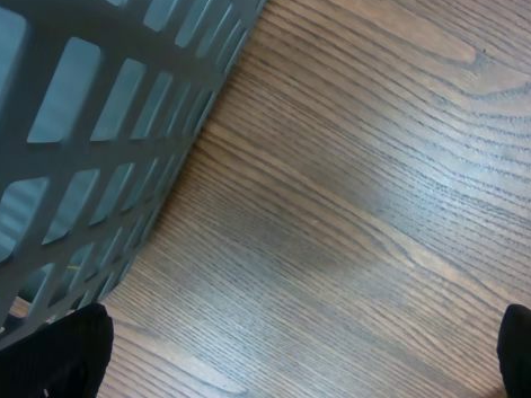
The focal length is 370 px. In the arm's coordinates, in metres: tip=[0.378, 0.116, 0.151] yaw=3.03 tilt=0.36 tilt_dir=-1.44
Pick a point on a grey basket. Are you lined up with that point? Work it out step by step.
Grey basket: at (34, 78)
Going straight down, the gripper lands at: (320, 220)
Offset right in the picture ~ -0.052 m
Offset up in the picture ~ 0.060 m
Picture right, in the arm's axes = (cos(yaw), sin(yaw)) = (cos(3.03), sin(3.03)) = (-0.994, 0.111)
Picture up, in the arm's axes = (-sin(yaw), cos(yaw)) = (-0.111, -0.994)
Move = offset right * picture right + offset up * picture up = -0.052 * (-0.994, 0.111) + 0.060 * (-0.111, -0.994) = (0.045, -0.065) m
New position = tip + move = (0.378, 0.116) + (0.045, -0.065) = (0.423, 0.051) m
Distance to move = sqrt(0.045**2 + (-0.065)**2) = 0.079 m
Lined up (within 0.02 m)? 0.079 >= 0.02, so no
